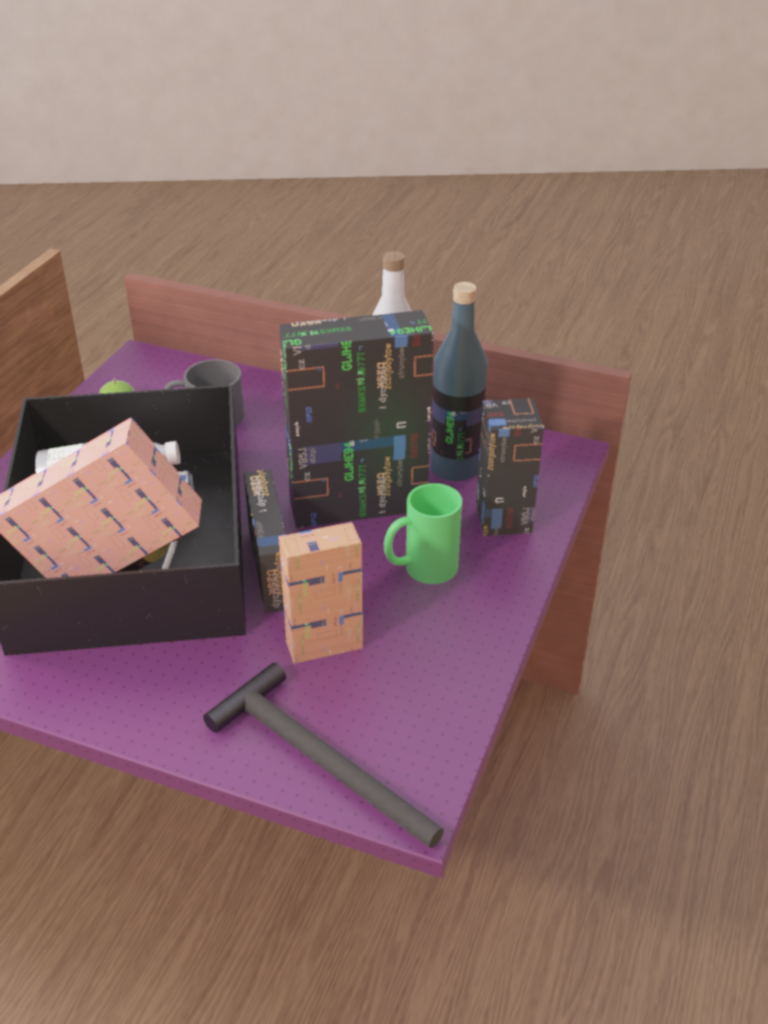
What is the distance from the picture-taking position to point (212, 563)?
61.57 inches

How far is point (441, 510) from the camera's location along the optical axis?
1542 millimetres

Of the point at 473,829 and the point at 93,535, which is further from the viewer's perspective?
the point at 473,829

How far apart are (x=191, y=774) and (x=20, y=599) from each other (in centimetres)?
30.2

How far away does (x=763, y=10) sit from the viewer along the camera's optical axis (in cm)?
379.0

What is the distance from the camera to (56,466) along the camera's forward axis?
1.40 metres

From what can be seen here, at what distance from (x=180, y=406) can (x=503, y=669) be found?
2.084 feet

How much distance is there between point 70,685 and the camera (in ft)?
4.58

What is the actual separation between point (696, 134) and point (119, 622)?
10.904 ft

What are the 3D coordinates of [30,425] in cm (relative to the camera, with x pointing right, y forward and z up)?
(-51.6, 168.0, 12.6)

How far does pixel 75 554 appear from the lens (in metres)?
1.42

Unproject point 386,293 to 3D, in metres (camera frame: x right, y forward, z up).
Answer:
(0.004, 1.645, 0.312)

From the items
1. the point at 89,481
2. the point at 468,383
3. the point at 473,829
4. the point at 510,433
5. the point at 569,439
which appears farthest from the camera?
the point at 473,829

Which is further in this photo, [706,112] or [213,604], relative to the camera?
[706,112]

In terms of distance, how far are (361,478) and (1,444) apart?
713 mm

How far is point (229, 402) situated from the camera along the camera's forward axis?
1708 millimetres

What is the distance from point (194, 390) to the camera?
1687mm

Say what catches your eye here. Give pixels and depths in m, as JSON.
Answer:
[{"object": "mug", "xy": [429, 534], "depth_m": 1.485}]
